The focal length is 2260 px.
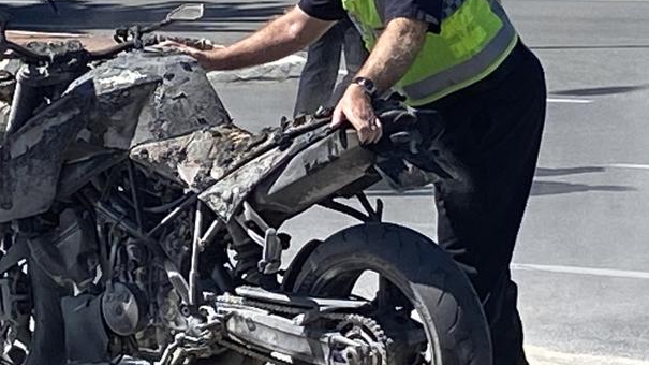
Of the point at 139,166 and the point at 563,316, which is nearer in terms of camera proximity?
the point at 139,166

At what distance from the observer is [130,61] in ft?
21.6

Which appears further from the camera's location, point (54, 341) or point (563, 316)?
point (563, 316)

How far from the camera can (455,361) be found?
6026mm

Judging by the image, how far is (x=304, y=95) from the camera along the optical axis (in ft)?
31.9

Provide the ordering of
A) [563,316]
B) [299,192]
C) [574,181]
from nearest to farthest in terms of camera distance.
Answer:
1. [299,192]
2. [563,316]
3. [574,181]

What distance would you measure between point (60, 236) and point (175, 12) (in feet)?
2.51

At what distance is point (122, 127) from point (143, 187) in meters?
0.20

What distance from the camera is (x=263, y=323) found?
6280 millimetres

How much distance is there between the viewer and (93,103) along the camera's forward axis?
6524 mm

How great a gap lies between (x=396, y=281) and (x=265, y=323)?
41 centimetres

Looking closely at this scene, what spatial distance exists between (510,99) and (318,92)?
124 inches

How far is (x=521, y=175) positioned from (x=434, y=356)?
86 centimetres

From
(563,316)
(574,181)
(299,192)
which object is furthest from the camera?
(574,181)

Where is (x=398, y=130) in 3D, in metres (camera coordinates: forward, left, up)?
(6.08, -0.20, 0.14)

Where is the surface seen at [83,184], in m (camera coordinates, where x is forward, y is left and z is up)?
(6.66, 0.71, 0.00)

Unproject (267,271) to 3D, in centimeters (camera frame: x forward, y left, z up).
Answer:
(637, 16, -25)

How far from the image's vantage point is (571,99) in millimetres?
14522

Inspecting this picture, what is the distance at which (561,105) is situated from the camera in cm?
1419

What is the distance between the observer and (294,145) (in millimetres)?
6152

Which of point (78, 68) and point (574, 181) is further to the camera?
point (574, 181)

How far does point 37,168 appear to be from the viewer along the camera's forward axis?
262 inches

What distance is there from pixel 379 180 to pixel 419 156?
0.16m
